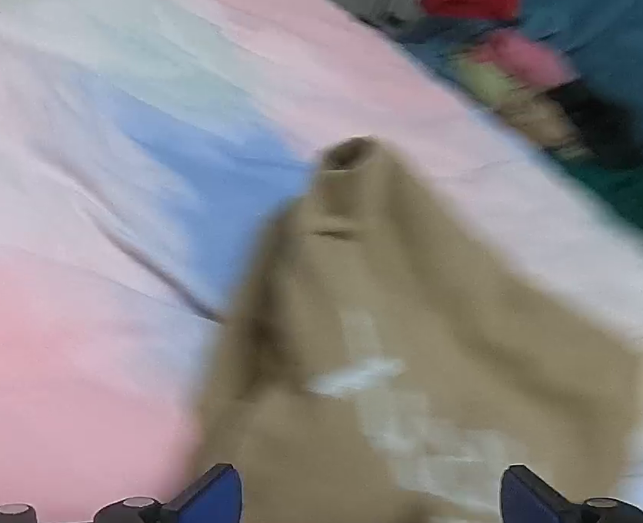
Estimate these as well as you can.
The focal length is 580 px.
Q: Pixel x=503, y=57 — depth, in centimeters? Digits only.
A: 130.5
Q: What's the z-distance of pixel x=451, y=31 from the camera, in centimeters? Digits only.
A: 135.7
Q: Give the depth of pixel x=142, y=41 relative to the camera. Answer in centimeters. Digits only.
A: 38.9
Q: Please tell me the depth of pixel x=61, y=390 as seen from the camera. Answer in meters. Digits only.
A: 0.200
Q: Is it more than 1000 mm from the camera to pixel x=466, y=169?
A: Nope
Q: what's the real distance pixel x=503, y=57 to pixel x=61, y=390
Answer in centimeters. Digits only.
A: 135.2
